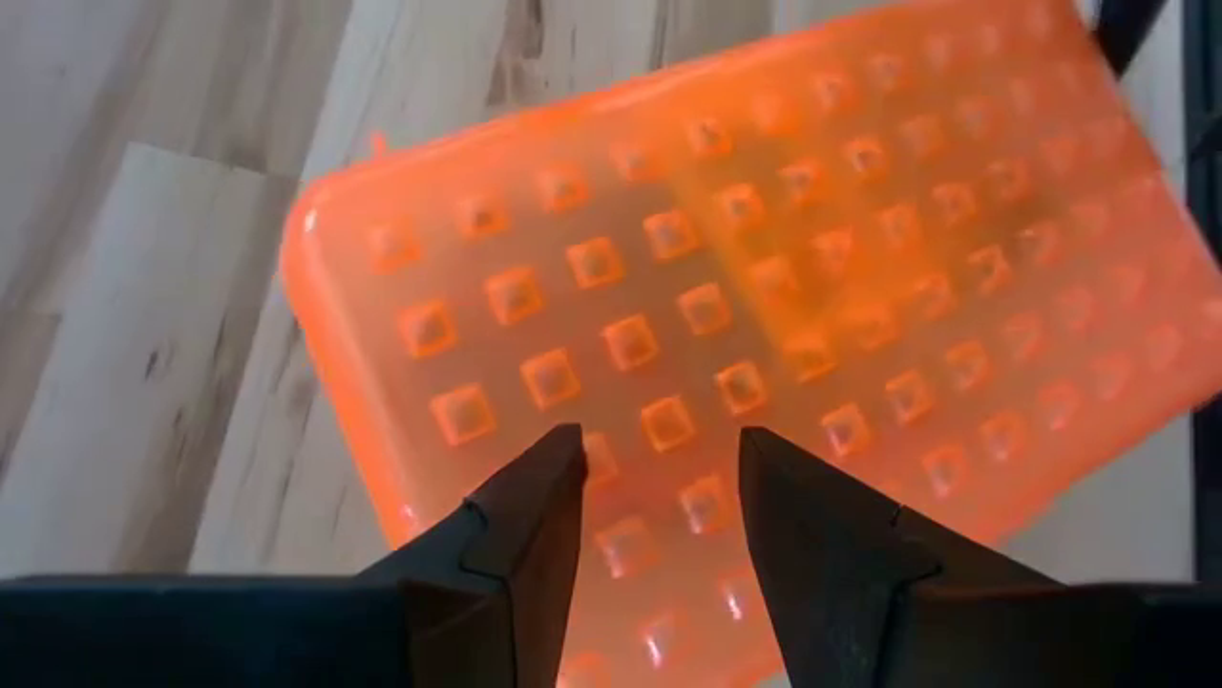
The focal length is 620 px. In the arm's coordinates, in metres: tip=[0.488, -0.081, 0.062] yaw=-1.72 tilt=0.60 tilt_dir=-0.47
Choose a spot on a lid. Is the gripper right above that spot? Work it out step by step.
Lid: pixel (764, 287)
Going straight down, the gripper lands at: (653, 461)
Gap right in the image ≈ 0.024 m
Gap up in the image ≈ 0.036 m
Image right, in the arm's axes = (cos(yaw), sin(yaw)) = (cos(-1.72), sin(-1.72)) = (-0.149, -0.989)
Image up, in the arm's axes = (-sin(yaw), cos(yaw)) = (0.989, -0.149)
Move = gap right · image right + gap up · image up = 0.024 · (-0.149, -0.989) + 0.036 · (0.989, -0.149) = (0.032, -0.029) m
Target = tip + move = (0.488, -0.081) + (0.032, -0.029) = (0.520, -0.110) m
Length of the move = √(0.032² + (-0.029)²) = 0.043 m
Lined up (within 0.02 m)? 0.043 ≥ 0.02, so no
